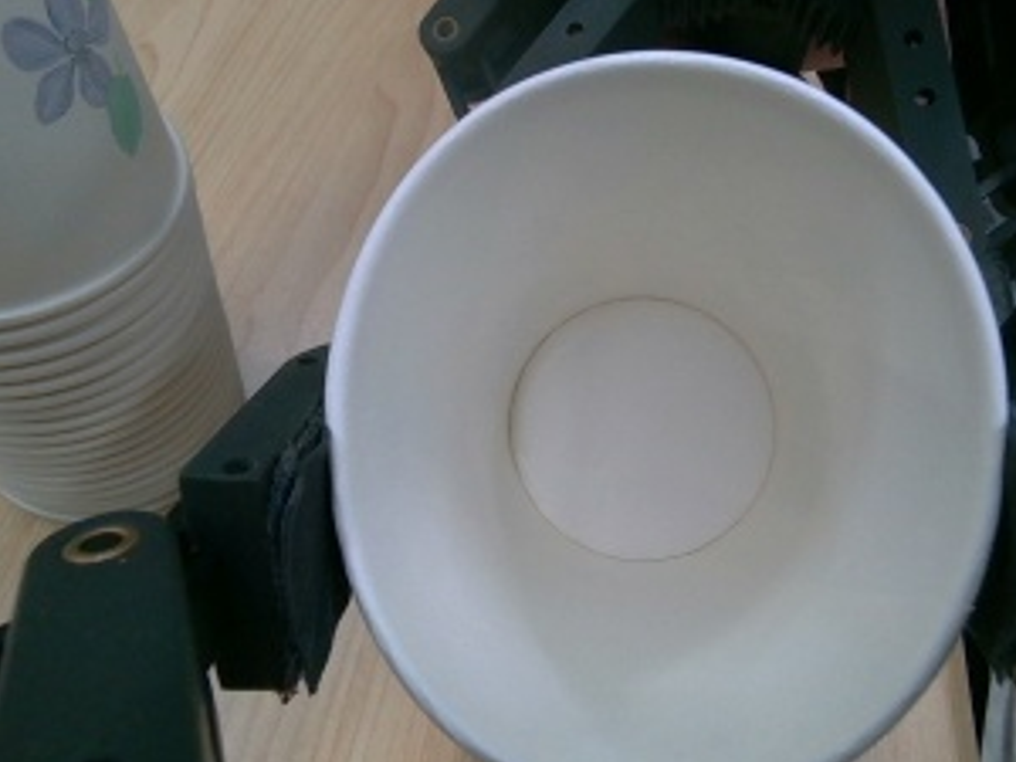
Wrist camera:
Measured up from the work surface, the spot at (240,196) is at 0 millimeters.
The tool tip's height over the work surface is 126 millimeters.
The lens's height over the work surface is 216 millimeters.
